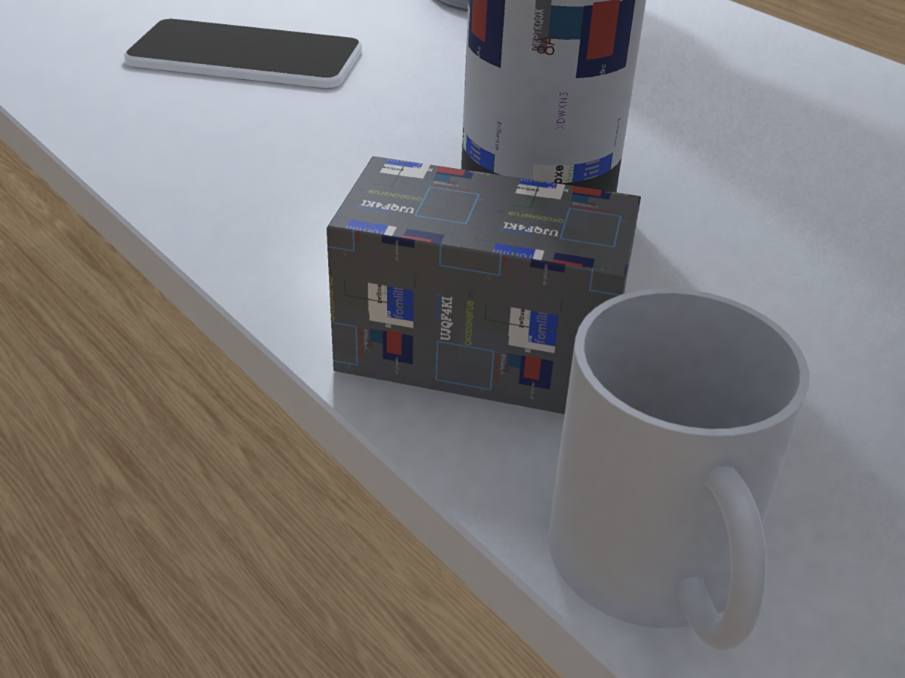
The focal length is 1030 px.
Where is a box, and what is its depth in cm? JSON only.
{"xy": [471, 278], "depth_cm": 41.8}
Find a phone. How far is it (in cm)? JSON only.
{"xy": [245, 53], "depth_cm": 72.1}
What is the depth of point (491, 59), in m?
0.503
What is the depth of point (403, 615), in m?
1.199
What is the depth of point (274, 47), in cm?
73.2
